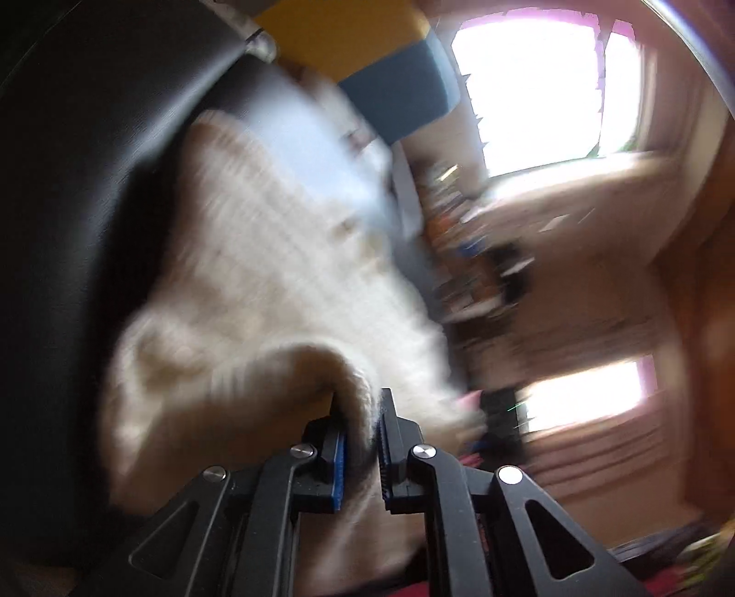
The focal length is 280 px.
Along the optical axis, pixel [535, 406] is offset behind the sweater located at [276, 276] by 2.37 m.
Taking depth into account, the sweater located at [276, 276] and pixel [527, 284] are 3.04 m apart.
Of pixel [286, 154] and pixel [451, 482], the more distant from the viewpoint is pixel [286, 154].
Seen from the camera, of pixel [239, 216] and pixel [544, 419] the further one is pixel [544, 419].
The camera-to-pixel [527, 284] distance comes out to 2.62 m.
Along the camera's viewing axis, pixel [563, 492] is 2.20 m out.
